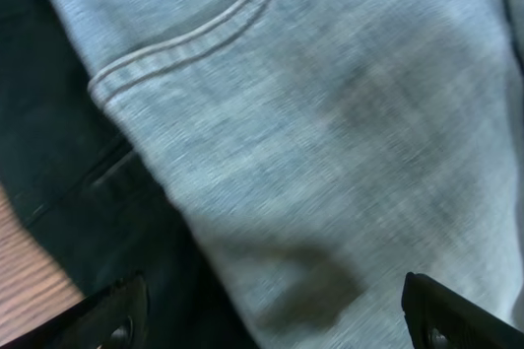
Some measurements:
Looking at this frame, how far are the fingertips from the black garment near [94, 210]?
7.7 cm
